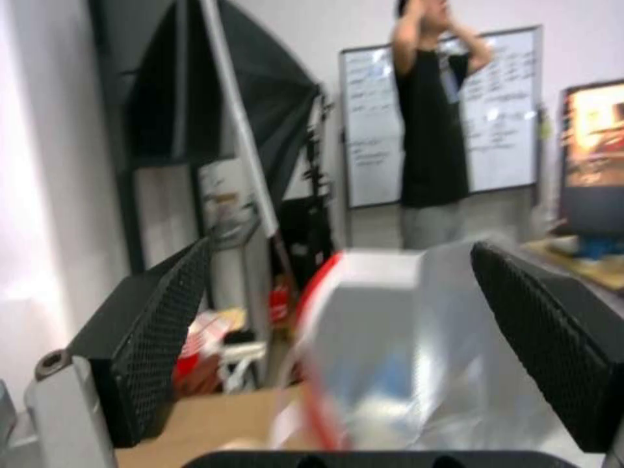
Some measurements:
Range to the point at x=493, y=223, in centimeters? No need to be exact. 303 centimeters
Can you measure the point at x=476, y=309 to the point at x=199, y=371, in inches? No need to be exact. 35 inches
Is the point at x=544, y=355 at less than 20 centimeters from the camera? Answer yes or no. yes
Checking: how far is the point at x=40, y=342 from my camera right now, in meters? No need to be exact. 0.65 meters
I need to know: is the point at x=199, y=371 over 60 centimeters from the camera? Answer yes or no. yes
